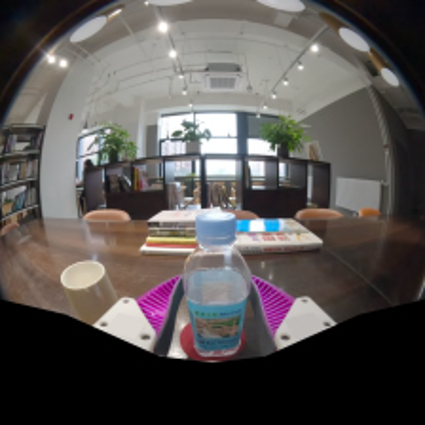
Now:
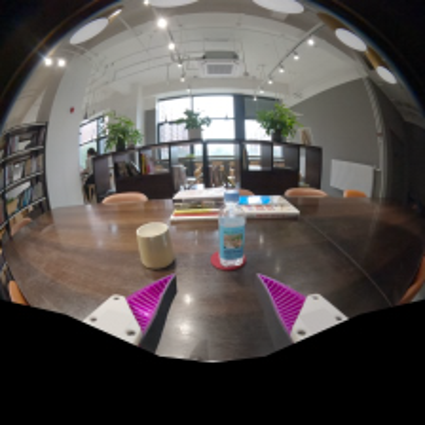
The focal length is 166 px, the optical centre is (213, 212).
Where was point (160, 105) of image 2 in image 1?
[163, 121]
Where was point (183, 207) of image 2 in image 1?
[159, 234]
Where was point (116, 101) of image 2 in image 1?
[119, 114]
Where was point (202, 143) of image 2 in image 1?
[200, 157]
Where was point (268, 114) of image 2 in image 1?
[273, 127]
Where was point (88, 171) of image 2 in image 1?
[83, 184]
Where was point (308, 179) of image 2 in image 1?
[316, 198]
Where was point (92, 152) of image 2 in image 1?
[87, 164]
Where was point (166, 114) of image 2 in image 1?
[167, 131]
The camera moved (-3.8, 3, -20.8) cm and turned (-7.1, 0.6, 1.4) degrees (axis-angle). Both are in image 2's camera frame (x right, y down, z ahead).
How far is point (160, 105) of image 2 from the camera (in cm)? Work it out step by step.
In image 1: (163, 121)
Lens distortion: too large to triangulate
Estimated depth ≈ 535.5 cm
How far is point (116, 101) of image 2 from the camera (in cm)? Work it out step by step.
In image 1: (119, 114)
Lens distortion: too large to triangulate
Estimated depth ≈ 441.5 cm
